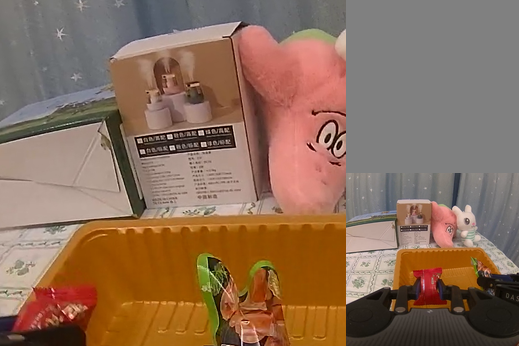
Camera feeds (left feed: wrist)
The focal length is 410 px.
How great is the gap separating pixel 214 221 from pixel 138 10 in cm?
59.9

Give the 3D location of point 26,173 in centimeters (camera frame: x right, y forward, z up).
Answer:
(-18.1, 49.0, 0.6)

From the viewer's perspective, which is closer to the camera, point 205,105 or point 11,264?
point 205,105

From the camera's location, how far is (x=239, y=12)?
65.3 cm

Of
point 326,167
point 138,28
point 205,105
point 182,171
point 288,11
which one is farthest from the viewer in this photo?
point 138,28

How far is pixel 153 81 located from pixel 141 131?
0.190 feet

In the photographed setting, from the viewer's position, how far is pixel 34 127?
0.478 meters

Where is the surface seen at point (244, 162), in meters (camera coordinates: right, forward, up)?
(0.072, 0.424, 0.011)

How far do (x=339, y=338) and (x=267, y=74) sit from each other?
0.258 meters

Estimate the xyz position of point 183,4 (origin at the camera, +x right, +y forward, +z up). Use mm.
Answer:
(8, 708, 306)

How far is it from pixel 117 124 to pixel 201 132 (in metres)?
0.090

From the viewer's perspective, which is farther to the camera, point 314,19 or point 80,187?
point 314,19

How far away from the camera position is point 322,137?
1.262ft

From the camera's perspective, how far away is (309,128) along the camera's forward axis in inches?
15.27

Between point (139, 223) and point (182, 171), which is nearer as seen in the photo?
point (139, 223)

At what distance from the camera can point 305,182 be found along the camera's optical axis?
35.1cm

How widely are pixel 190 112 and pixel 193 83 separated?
3.0 centimetres

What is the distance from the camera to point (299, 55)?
396 mm

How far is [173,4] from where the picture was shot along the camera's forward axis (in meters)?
0.731

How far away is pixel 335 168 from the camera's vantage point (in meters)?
0.369

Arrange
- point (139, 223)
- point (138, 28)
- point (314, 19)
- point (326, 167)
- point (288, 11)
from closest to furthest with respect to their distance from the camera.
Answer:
point (139, 223), point (326, 167), point (314, 19), point (288, 11), point (138, 28)

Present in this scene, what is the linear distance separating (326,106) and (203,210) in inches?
6.69

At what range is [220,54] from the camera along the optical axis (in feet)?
1.263
